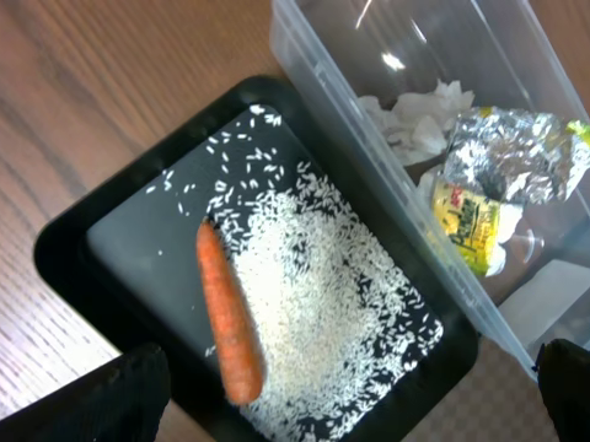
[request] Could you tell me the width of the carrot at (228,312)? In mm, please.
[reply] 26 mm.
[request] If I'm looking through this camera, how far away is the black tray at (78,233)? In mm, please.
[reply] 260 mm.
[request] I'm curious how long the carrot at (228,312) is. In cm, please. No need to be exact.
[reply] 13 cm.
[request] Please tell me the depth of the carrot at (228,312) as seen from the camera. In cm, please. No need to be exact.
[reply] 27 cm.
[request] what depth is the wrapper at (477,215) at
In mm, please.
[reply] 306 mm.
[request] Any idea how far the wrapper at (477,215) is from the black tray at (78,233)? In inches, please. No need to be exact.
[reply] 11 in.
